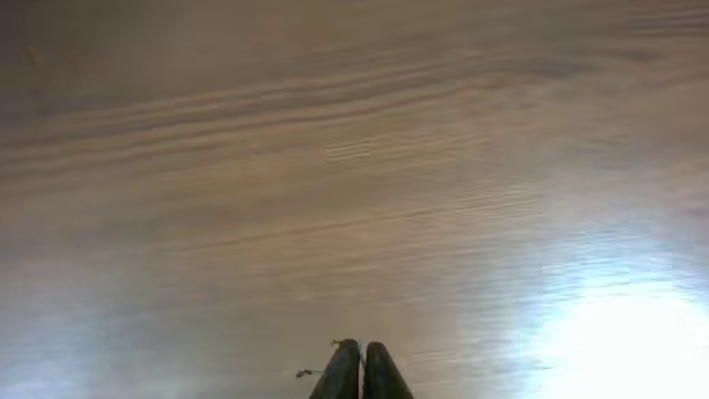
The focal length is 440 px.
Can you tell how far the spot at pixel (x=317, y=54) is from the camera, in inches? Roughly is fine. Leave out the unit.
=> 11
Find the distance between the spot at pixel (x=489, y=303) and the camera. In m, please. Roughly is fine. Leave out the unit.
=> 0.30
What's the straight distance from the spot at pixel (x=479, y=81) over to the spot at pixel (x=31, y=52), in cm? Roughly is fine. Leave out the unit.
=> 31
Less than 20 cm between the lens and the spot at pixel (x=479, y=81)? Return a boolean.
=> False
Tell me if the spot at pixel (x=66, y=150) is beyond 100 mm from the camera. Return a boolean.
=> True
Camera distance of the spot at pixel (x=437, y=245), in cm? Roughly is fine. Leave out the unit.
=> 30
